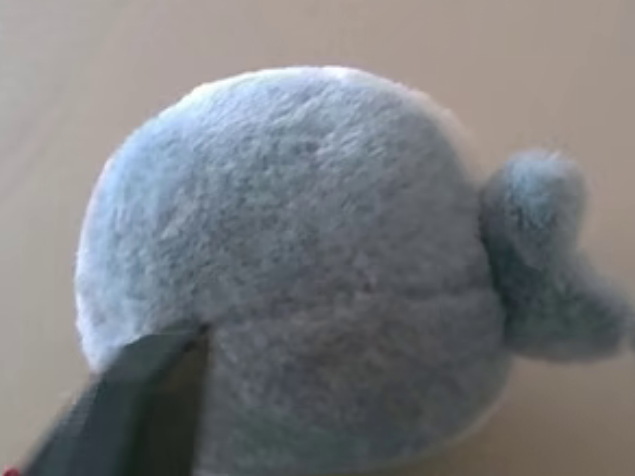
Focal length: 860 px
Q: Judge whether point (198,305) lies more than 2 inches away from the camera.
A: Yes
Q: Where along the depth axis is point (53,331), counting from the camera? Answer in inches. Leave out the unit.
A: 8.8
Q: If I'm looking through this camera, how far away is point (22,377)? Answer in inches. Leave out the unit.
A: 8.4
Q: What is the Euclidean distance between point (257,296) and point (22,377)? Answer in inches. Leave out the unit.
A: 4.4
